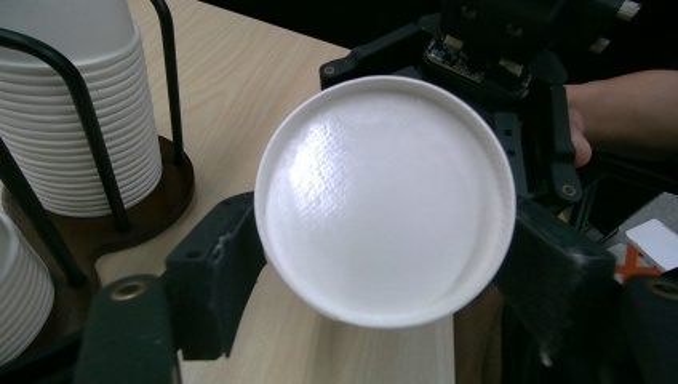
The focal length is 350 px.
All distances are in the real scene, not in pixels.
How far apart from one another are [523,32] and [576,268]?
0.111 metres

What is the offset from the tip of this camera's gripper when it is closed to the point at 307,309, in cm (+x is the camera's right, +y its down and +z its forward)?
(-2.9, 6.5, 10.1)

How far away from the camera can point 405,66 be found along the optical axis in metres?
0.171

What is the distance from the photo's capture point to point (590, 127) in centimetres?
27.3

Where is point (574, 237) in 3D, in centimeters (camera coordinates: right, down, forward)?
(4.9, 1.0, 7.2)

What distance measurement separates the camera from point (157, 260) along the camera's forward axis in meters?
0.212

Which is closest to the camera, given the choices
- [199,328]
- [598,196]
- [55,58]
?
[199,328]

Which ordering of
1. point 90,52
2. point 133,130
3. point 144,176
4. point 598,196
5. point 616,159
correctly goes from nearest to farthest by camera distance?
point 90,52
point 133,130
point 144,176
point 616,159
point 598,196

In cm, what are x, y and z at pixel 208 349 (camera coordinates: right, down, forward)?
(-2.7, 3.2, 7.1)

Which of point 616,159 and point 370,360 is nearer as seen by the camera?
point 370,360

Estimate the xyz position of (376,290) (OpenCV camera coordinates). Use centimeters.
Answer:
(0.8, 2.1, 7.5)

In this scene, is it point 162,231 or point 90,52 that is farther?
point 162,231

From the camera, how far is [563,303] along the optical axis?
0.067 meters

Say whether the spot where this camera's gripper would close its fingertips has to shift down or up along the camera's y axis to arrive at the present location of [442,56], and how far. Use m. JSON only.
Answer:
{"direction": "up", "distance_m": 0.070}

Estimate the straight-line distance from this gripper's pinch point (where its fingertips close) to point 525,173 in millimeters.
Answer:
78

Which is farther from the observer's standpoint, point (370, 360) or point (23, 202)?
point (370, 360)

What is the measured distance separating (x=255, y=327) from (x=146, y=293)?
14.8cm

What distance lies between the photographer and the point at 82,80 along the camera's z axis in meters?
0.138

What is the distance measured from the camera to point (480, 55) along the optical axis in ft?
0.518

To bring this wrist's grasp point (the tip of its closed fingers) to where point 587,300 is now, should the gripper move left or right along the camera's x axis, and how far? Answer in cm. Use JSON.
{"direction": "right", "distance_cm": 3.8}

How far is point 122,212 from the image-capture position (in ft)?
0.648

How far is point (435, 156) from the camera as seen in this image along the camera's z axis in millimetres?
79

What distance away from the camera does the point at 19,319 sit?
0.149 m

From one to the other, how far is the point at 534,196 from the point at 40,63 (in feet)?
0.679

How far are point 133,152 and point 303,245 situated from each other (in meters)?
0.168

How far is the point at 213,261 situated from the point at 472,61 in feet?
0.470

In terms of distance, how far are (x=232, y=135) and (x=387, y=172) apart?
255 mm
